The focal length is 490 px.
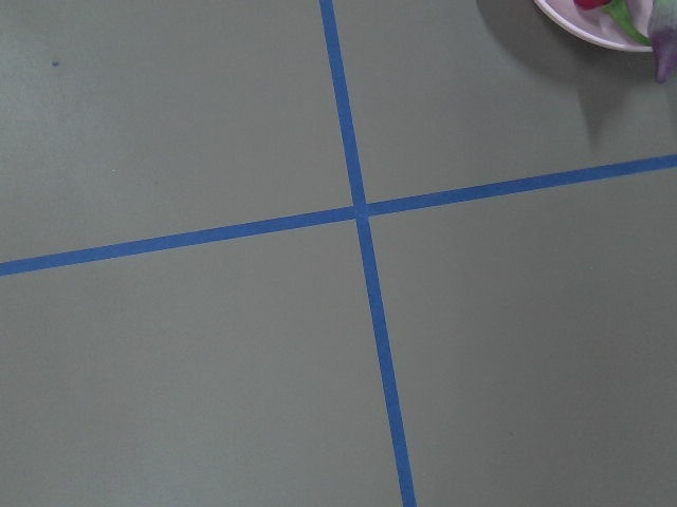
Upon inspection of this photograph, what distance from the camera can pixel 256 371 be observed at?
37.6 centimetres

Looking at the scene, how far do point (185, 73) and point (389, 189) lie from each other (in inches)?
7.24

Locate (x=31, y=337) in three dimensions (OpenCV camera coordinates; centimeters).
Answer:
(-23.7, 6.3, 37.8)

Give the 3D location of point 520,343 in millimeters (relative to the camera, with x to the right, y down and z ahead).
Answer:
(139, 67, 375)

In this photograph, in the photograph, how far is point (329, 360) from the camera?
375mm

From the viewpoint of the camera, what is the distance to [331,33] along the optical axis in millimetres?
385

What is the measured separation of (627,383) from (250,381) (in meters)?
0.288

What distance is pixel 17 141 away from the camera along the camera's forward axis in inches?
15.09

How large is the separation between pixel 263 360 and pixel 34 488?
202 mm

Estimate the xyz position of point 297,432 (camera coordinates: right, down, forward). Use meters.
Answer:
(-0.031, 0.135, 0.374)

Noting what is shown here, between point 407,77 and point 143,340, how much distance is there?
289 mm

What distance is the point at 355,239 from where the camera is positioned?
1.242 feet

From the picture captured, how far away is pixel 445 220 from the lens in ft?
1.242

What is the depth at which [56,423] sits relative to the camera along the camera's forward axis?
0.376 m

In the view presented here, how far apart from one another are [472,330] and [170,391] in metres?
0.235

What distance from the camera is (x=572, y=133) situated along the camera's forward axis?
0.380 metres

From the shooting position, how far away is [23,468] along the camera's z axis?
1.229 ft

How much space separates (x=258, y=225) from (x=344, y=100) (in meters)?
0.118
